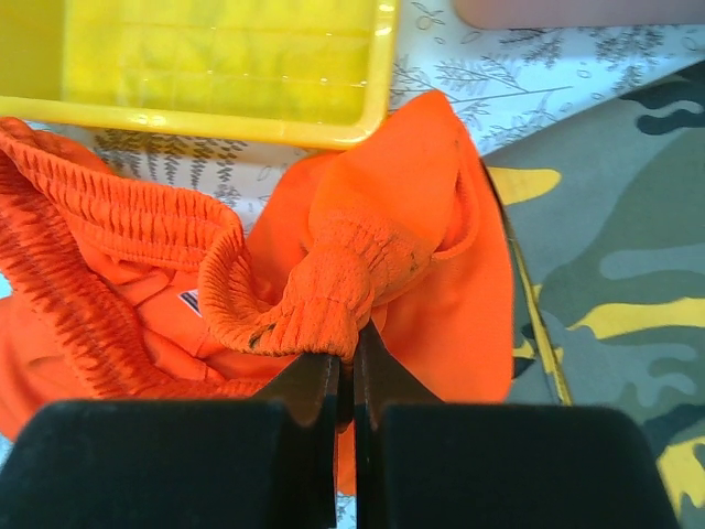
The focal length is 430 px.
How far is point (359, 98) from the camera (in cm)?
26.8
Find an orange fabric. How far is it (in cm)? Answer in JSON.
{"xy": [382, 231], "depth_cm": 14.0}
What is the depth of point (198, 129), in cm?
22.6
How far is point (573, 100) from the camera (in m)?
0.252
